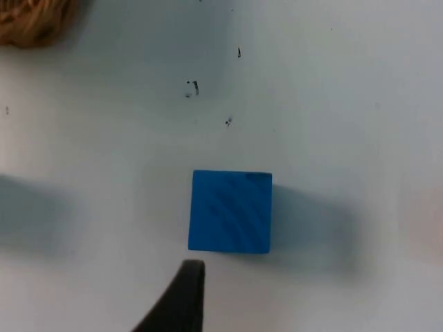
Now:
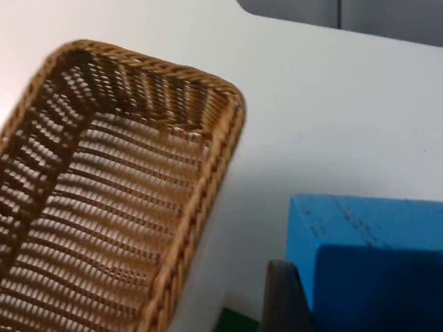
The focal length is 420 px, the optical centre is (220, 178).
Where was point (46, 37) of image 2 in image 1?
out of view
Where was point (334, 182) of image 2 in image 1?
out of view
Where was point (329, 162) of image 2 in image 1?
out of view
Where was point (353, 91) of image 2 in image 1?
out of view
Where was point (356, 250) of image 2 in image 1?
moved
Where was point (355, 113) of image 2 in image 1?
out of view
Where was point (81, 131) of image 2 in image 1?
out of view
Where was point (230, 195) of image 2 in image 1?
out of view
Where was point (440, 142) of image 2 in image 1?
out of view
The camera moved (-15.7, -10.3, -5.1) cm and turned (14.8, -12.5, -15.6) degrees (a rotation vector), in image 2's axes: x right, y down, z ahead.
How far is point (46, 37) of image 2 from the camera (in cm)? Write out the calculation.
In image 1: out of view, so can't triangulate
Estimated depth ≈ 64.8 cm
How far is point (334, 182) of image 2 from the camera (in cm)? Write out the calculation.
In image 1: out of view, so can't triangulate
Estimated depth ≈ 45.6 cm
